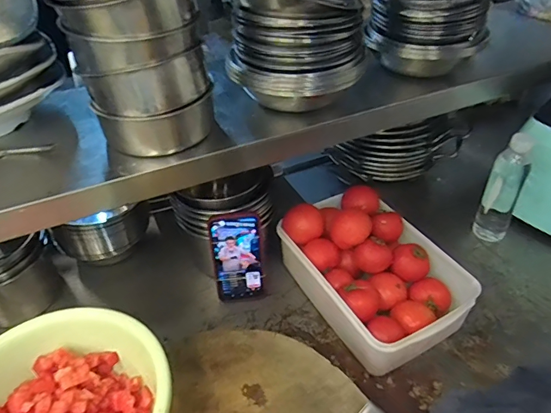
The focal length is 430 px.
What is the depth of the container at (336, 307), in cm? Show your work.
Edges: (280, 220), (399, 366)
True span ≈ 30.2 cm
Span in pixels = √((399 - 280)² + (366 - 220)²) = 188 px
Distance = focal length × true span / span in pixels = 430 × 30.2 / 188 = 69.1 cm
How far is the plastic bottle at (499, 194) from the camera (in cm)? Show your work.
Edges: (524, 132), (483, 240)
True span ≈ 20.6 cm
Span in pixels = √((524 - 483)² + (240 - 132)²) = 116 px
Distance = focal length × true span / span in pixels = 430 × 20.6 / 116 = 76.4 cm
